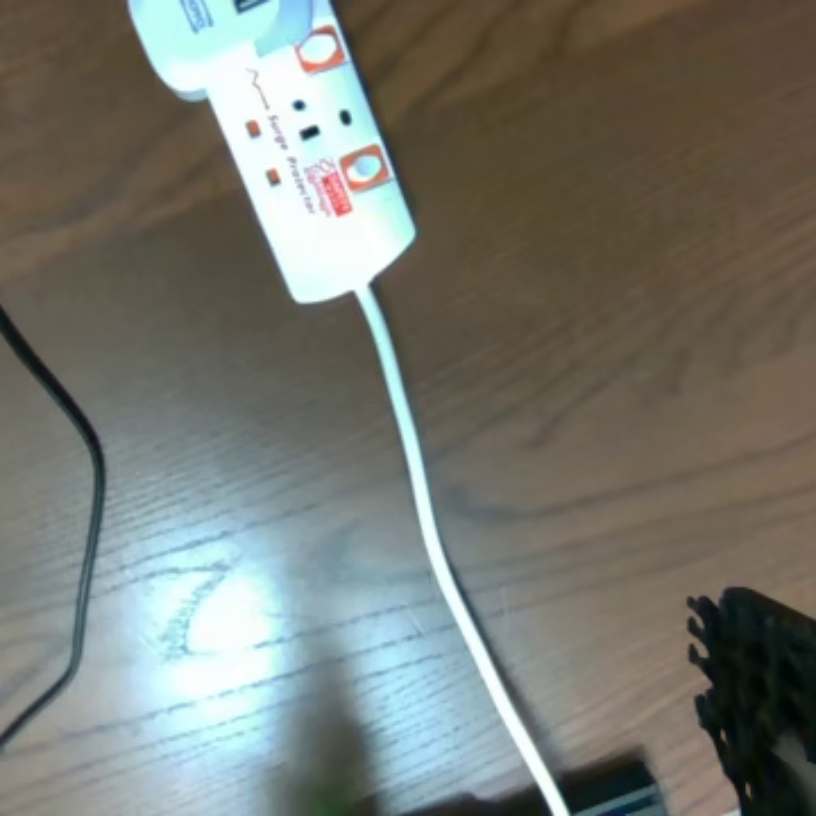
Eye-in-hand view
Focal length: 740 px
Operator: Determine the axial distance between the fingertips and the white adapter @ 255,55. Report lengths in inches.
Robot: Approx. 9.9 inches
Operator: Is the gripper currently to the right of the white adapter @ 255,55, so that it must move left?
Robot: Yes
Operator: Compute the up-down displacement of the white adapter @ 255,55 from the gripper's pointing axis in the gripper's own frame. Report lengths in inches.
Robot: Up: 3.0 inches
